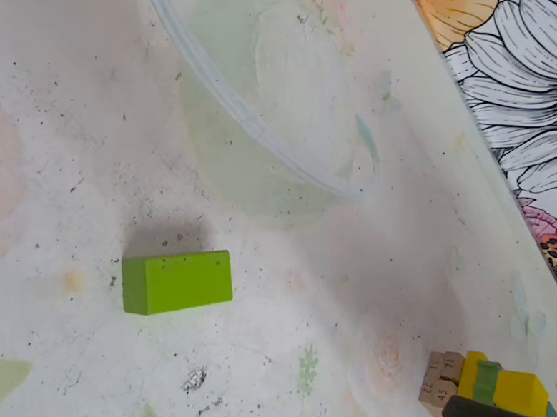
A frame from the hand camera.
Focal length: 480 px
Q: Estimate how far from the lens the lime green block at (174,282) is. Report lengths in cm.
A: Approx. 27.5 centimeters.
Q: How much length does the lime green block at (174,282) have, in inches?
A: Approx. 2.5 inches.
